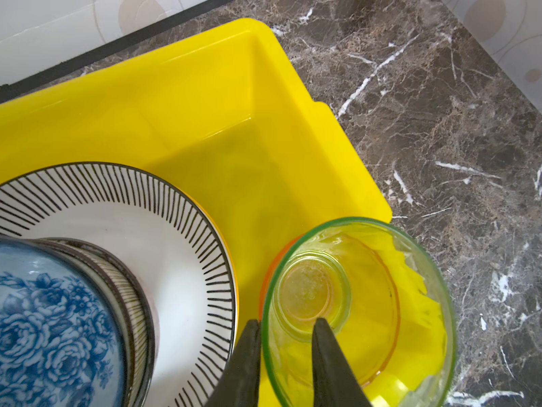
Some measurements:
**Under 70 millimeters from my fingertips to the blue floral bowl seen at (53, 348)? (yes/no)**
No

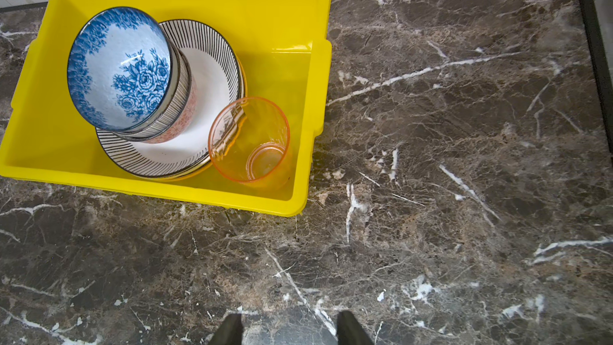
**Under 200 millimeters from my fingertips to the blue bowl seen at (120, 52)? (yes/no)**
No

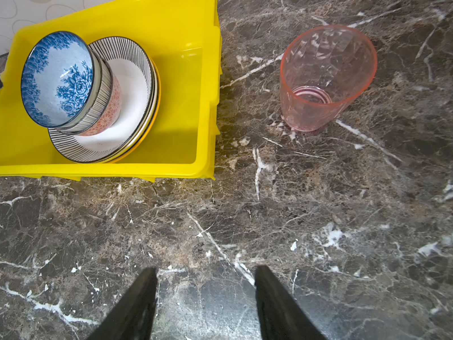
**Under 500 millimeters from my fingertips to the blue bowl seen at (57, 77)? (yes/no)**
Yes

